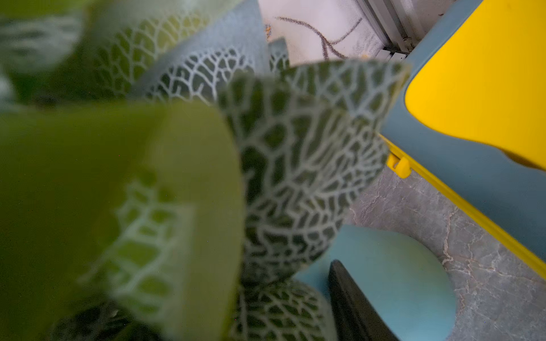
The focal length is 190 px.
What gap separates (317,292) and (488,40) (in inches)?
5.35

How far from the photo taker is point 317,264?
8.2 cm

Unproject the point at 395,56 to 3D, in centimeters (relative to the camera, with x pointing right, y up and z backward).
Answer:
(18.4, 15.8, -29.8)

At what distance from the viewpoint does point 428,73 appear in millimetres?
109

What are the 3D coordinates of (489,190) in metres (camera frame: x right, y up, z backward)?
(0.093, -0.010, -0.084)

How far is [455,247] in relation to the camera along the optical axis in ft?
0.642

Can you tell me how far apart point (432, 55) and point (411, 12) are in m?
0.229

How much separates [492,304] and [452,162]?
0.174 m

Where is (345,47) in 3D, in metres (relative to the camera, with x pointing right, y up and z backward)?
(0.112, 0.179, -0.315)

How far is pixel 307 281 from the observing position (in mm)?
78

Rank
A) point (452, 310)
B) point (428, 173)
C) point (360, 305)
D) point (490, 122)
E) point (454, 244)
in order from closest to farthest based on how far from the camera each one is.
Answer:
1. point (360, 305)
2. point (490, 122)
3. point (428, 173)
4. point (452, 310)
5. point (454, 244)

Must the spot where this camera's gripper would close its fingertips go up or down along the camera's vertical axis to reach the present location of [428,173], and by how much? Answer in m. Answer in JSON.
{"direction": "up", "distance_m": 0.046}

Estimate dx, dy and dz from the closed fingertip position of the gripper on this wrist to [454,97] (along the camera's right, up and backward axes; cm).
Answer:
(8.9, 8.3, -0.2)

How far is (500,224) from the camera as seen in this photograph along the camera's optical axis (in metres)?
0.082

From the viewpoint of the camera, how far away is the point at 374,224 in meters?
0.261

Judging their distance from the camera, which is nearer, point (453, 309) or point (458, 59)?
point (458, 59)

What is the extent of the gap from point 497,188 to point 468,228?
15.6cm

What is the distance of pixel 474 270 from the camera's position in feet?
0.599

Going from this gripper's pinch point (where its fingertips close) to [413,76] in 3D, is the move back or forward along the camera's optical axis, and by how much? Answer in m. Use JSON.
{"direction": "forward", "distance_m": 0.020}

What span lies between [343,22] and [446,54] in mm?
241

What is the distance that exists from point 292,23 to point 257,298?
31.0 centimetres

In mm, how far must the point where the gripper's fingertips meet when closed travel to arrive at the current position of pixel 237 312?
41

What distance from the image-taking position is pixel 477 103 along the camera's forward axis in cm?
9.0

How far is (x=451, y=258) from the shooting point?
19.6 cm

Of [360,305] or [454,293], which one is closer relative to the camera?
[360,305]

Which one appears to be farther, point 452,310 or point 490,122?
point 452,310

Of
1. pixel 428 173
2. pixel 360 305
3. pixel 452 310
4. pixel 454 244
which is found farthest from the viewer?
pixel 454 244
